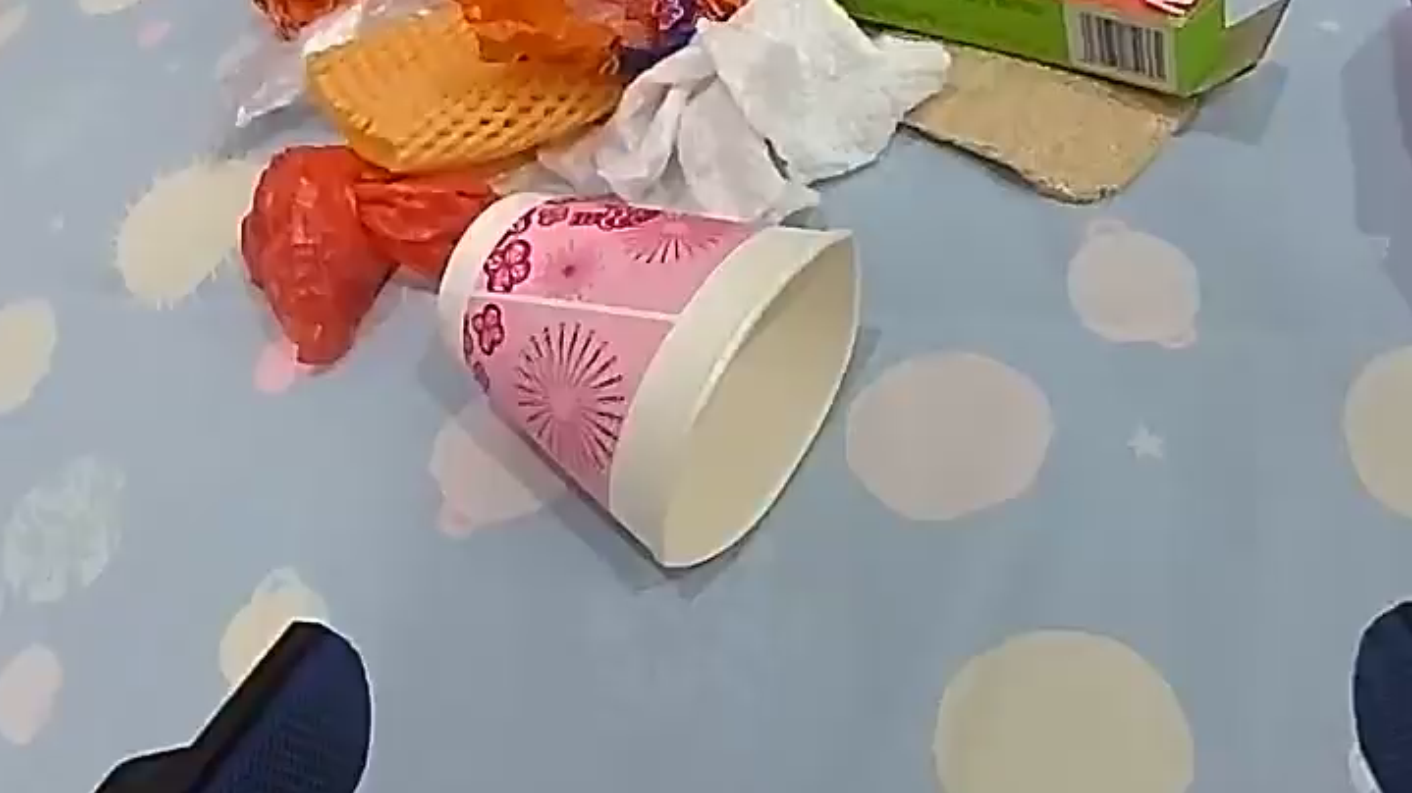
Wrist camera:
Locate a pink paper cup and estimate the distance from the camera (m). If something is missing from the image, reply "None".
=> (654, 377), 0.25 m
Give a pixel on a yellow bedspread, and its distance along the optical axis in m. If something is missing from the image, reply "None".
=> None
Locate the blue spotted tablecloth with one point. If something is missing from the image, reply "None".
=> (1047, 564)
